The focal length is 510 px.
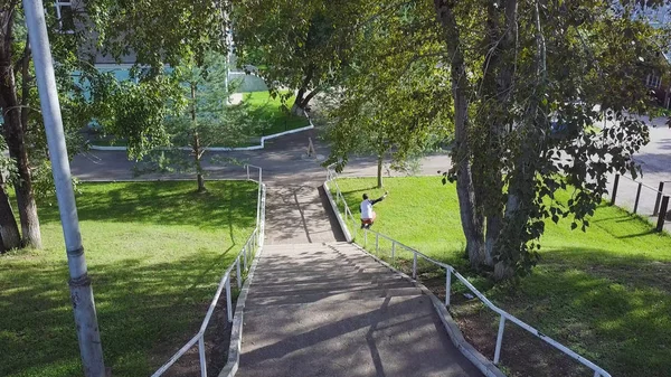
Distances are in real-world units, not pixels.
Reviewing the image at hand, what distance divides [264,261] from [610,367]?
681cm

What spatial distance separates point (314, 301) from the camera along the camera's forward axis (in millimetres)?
6750

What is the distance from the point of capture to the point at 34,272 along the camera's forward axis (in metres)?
9.41

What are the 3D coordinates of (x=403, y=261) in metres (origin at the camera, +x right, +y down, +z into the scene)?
(1.37, 1.47, 10.38)

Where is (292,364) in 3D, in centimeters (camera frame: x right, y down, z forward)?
(-45, 183, 533)

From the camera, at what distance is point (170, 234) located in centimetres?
1378

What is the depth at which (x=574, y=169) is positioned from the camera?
4332mm

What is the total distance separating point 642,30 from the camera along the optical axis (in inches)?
232

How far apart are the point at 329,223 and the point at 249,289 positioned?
8.68 meters

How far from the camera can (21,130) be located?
10711 mm

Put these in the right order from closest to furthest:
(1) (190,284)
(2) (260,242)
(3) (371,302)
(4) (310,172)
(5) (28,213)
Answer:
(3) (371,302) < (1) (190,284) < (5) (28,213) < (2) (260,242) < (4) (310,172)

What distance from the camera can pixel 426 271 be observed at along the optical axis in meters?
9.03

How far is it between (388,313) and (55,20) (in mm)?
9254

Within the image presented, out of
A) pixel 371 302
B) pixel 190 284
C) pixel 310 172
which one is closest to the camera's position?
pixel 371 302

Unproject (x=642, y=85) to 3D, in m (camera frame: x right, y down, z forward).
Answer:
(3.32, -1.11, 5.54)

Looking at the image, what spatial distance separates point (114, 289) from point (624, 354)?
7292 mm

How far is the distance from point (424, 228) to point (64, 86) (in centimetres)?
1019

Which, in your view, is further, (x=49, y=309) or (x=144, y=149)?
(x=144, y=149)

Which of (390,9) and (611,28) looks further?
(390,9)

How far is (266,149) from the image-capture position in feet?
82.1

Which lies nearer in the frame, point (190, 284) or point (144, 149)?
point (190, 284)

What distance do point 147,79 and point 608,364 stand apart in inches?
359

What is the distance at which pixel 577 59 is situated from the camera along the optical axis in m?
5.11
